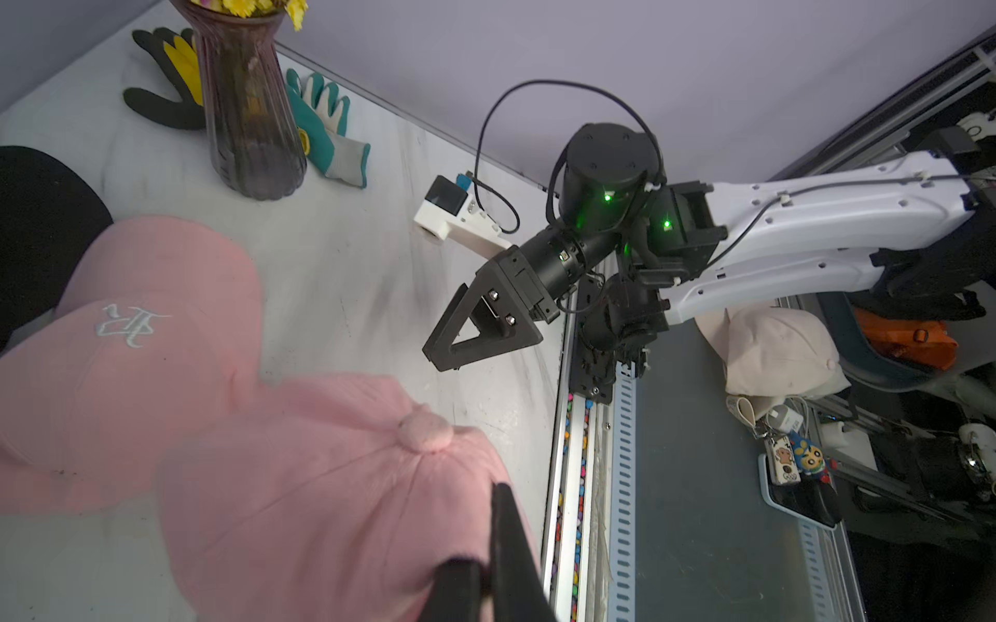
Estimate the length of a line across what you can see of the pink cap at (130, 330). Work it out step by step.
Physical span ≈ 23.9 cm
Edges: (130, 220), (130, 496)
Span in the image = 496 - 220 = 276 px
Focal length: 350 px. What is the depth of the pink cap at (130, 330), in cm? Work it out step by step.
Distance = focal length * physical span / span in the image = 350 * 23.9 / 276 = 30.3 cm
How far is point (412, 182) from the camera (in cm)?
55.1
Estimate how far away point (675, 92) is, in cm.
54.2
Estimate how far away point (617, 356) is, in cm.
55.9
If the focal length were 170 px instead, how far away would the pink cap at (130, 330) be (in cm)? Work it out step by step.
Distance = focal length * physical span / span in the image = 170 * 23.9 / 276 = 14.7 cm
